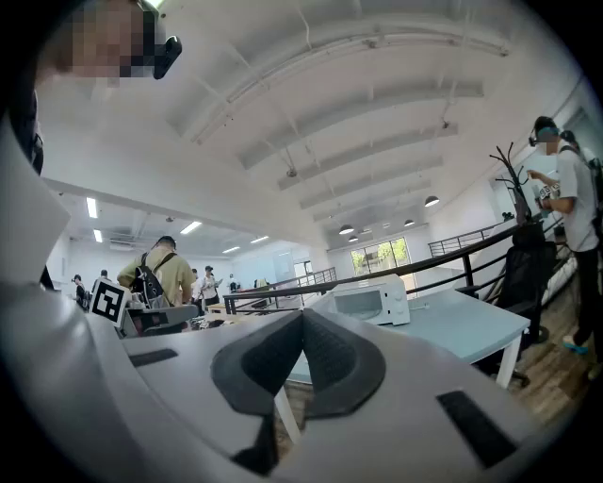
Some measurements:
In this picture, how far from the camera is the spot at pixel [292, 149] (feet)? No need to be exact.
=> 10 ft
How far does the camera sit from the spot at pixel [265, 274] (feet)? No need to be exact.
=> 19 ft
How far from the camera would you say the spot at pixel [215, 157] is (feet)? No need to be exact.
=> 8 ft
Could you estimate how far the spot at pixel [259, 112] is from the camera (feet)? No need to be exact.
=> 6 ft
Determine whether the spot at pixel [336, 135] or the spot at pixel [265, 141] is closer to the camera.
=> the spot at pixel [265, 141]
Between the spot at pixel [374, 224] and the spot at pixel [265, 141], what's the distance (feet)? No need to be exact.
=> 18 ft
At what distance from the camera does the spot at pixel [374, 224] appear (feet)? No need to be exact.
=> 19 ft
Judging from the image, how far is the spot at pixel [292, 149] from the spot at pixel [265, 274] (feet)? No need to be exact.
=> 15 ft
